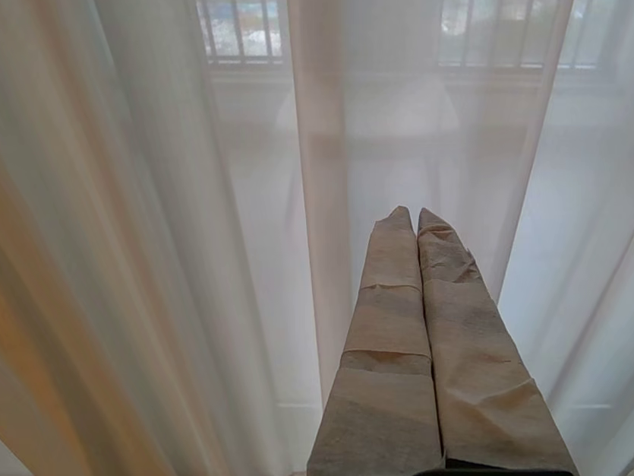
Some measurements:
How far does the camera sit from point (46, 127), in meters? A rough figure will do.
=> 0.56 meters.
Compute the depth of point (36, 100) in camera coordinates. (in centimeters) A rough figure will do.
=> 54 centimeters, roughly.
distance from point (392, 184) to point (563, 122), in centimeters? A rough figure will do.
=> Around 21 centimeters, point to point.
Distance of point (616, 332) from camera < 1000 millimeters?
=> yep
